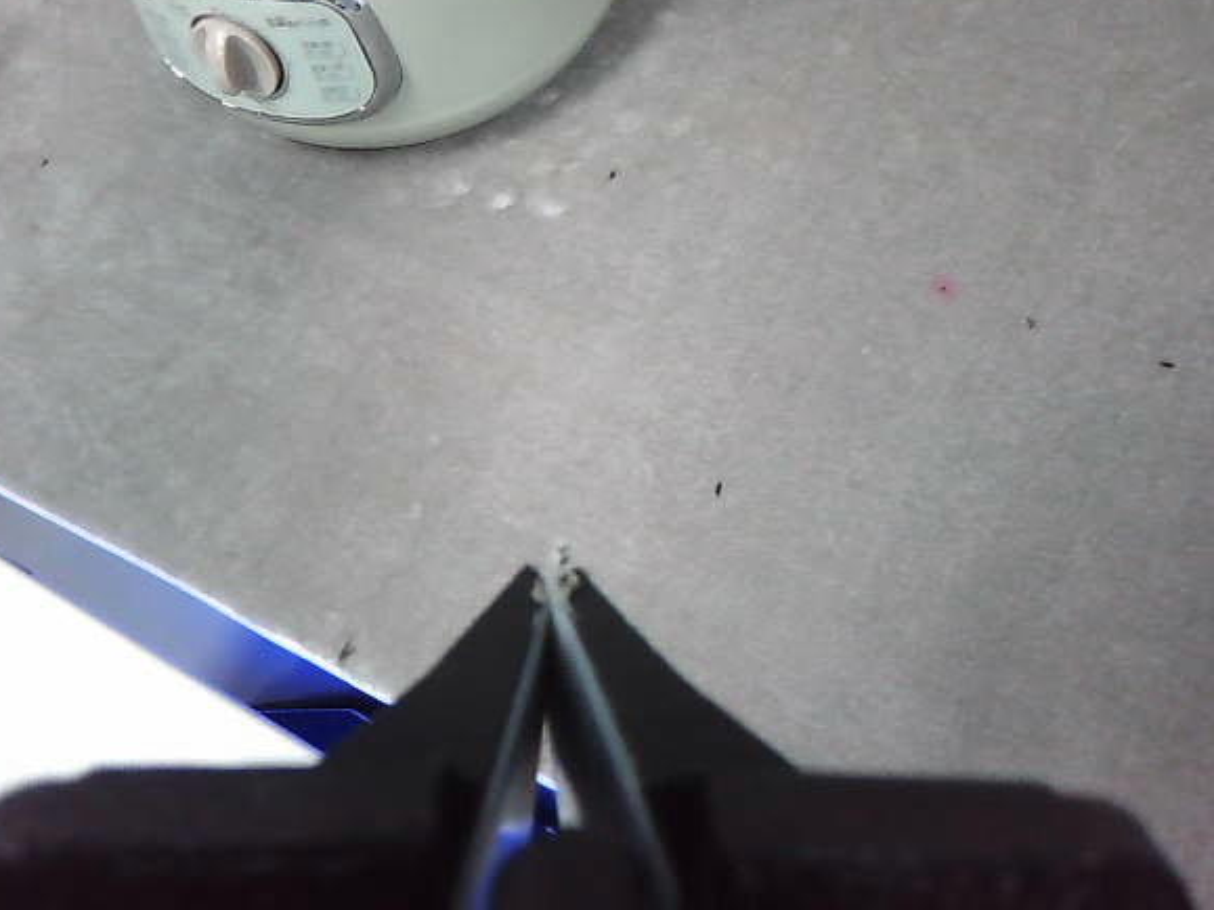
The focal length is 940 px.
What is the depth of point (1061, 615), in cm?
34.5
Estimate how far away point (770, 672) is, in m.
0.349
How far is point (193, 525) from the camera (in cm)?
40.0
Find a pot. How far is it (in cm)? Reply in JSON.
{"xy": [441, 30], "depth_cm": 39.5}
